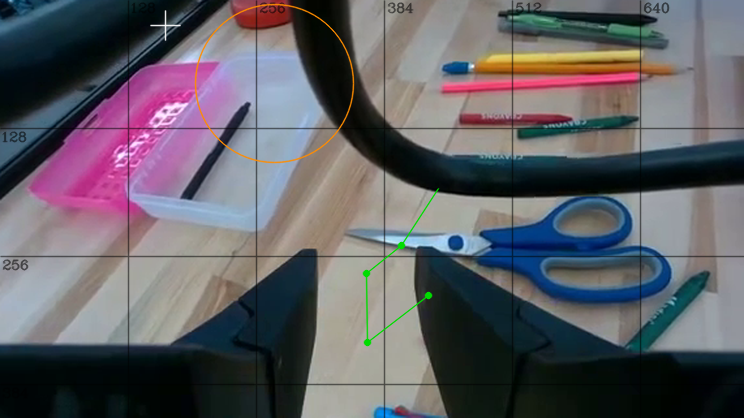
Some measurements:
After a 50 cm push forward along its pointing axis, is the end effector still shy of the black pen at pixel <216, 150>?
no
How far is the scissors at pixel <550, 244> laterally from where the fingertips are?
Around 12.8 cm to the right.
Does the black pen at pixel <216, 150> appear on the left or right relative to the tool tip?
Going by the photo, left.
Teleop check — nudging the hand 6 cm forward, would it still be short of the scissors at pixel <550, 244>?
yes
